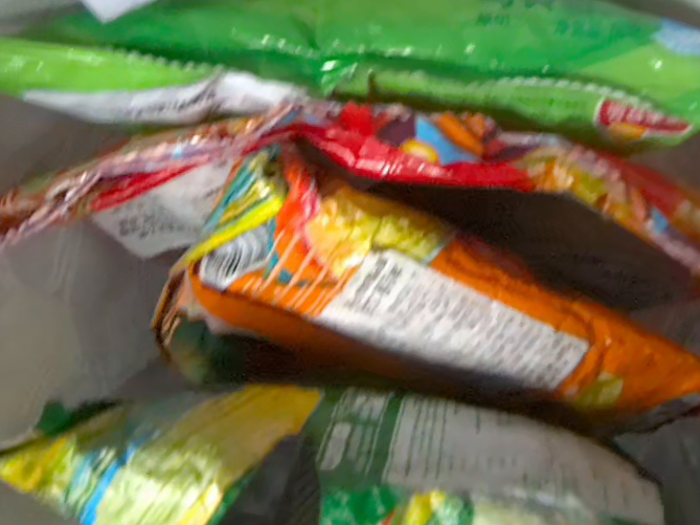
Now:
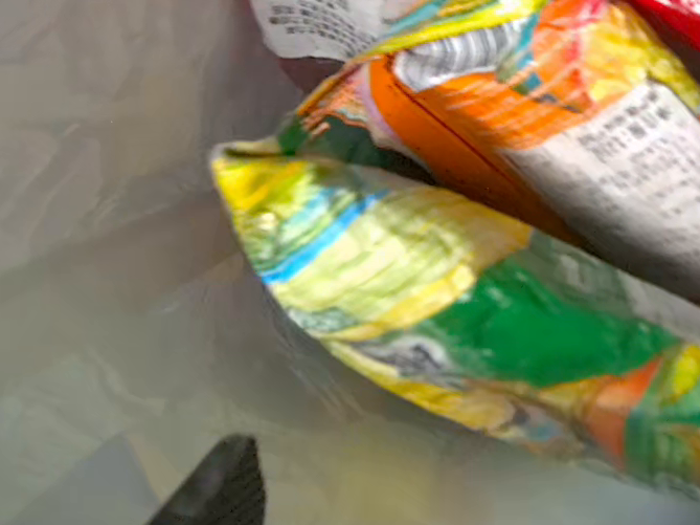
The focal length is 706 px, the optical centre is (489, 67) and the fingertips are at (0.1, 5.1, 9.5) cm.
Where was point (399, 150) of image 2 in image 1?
[237, 332]
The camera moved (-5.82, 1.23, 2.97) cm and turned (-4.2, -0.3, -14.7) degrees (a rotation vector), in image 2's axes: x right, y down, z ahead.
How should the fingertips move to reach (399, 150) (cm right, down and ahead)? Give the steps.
In image 1: (237, 332)
Lens distortion: small
With the camera's turn undone = (237, 332) rotated by (4.2, 0.3, 14.7) degrees = (195, 205)
Shift in x = 195 - 399 = -204 px
Pixels from centre = 195 - 489 = -294 px
Depth = (focal length * move right - pixels from centre * move ahead) / shift = (706 * (-5.82) - (-294) * 2.97) / (-204) = (-4108.92 - (-873.18)) / (-204) = -3235.74 / (-204) = 15.9 cm
Right of the camera: about -2.0 cm
Down from the camera: about 1.7 cm
Offset = (right, down, depth) - fingertips = (-2.0, 1.7, 15.9) - (0.1, 5.1, 9.5) = (-2.1, -3.4, 6.4) cm
Between the fingers? no
